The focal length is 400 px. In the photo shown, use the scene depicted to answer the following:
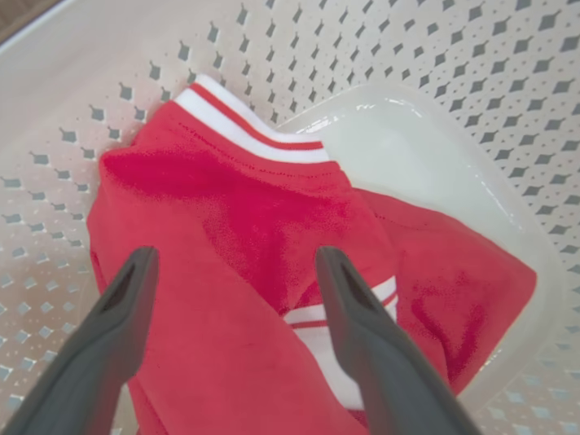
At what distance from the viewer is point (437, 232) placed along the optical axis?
0.663 ft

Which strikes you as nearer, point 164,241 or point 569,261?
point 164,241

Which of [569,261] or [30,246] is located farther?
[569,261]

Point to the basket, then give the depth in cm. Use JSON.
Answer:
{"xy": [459, 19], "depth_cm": 17.5}

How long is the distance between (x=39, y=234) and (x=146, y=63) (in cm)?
7.6

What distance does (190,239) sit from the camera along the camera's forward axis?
0.434 feet

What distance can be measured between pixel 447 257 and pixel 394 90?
0.306 feet

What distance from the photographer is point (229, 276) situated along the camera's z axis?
13.2 centimetres

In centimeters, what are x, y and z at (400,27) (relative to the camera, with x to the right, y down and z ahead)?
(5.0, -8.6, 18.3)

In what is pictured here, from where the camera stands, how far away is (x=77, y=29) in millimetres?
94

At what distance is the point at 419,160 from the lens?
0.231 meters

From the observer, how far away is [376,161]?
23.0 cm

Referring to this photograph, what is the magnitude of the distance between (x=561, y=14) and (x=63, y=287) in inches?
8.85

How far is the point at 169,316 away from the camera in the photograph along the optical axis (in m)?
0.123

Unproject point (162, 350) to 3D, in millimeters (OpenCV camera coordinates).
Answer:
(-40, 41, 122)

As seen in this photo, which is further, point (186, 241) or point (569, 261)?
point (569, 261)

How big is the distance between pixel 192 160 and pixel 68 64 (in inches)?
2.09

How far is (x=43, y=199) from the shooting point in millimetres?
132
